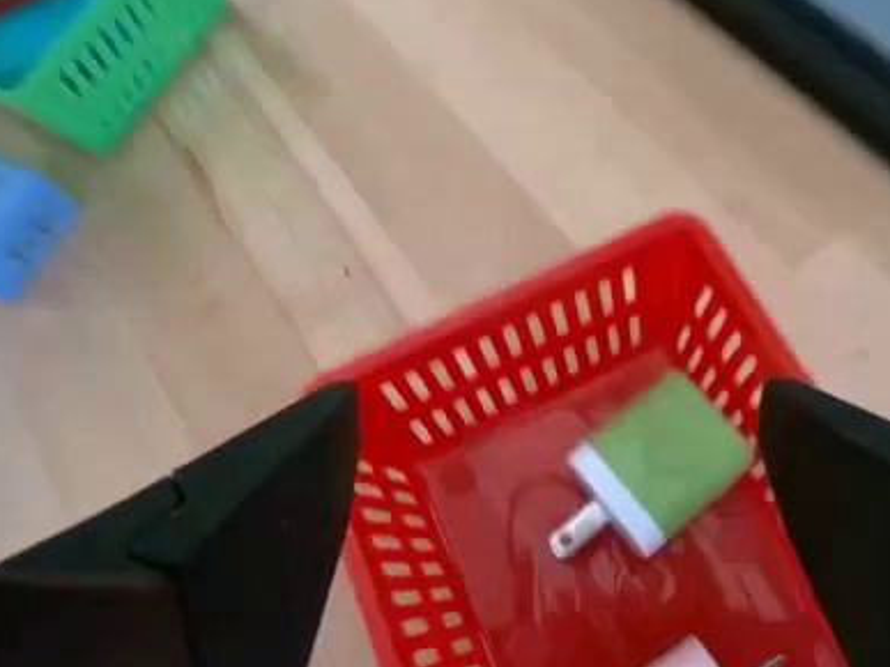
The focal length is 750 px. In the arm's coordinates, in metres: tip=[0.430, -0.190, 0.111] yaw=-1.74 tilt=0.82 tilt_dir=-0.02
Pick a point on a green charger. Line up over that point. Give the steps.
Green charger: at (663, 463)
Where the gripper would land: (599, 519)
Offset right in the picture ≈ 0.017 m
Offset up in the picture ≈ 0.012 m
Picture right, in the arm's axes = (cos(yaw), sin(yaw)) = (cos(-1.74), sin(-1.74)) = (-0.168, -0.986)
Picture up, in the arm's axes = (-sin(yaw), cos(yaw)) = (0.986, -0.168)
Move = offset right · picture right + offset up · picture up = 0.017 · (-0.168, -0.986) + 0.012 · (0.986, -0.168) = (0.009, -0.019) m
Target = tip + move = (0.430, -0.190) + (0.009, -0.019) = (0.439, -0.209) m
Length of the move = √(0.009² + (-0.019)²) = 0.021 m
Lined up before the move (within 0.02 m)? 0.021 ≥ 0.02, so no
